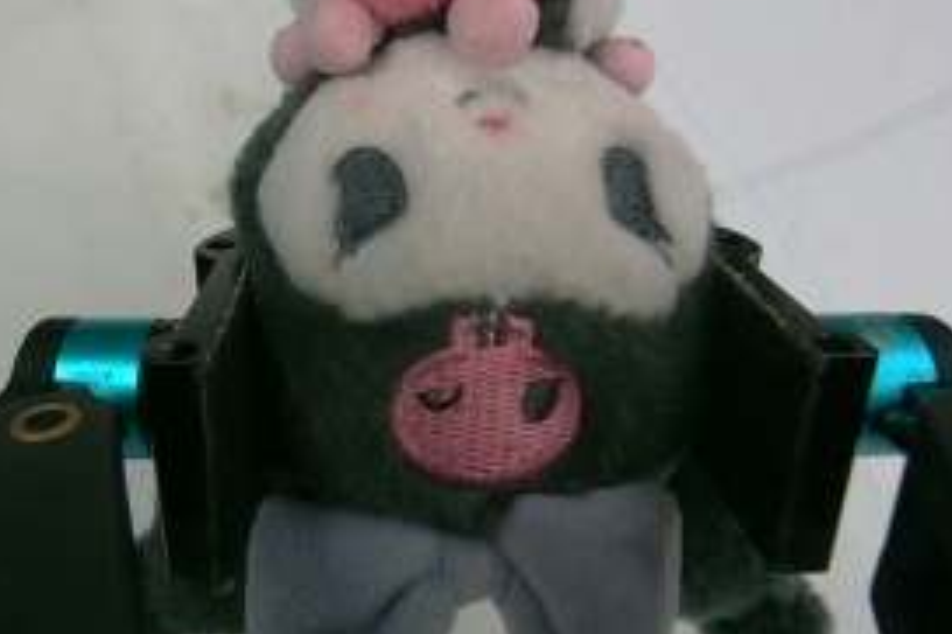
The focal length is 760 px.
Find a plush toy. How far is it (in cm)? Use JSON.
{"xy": [474, 218], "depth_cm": 6.1}
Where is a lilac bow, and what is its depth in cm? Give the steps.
Location: (365, 579)
Edge pixels: (250, 576), (677, 576)
Apparent size = 677 - 250 = 427 px
Real size ≈ 3.8 cm
Depth = focal length · real size / apparent size = 760 · 3.8 / 427 = 6.8 cm
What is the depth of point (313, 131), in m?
0.07
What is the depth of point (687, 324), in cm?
6.8
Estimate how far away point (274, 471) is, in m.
0.07
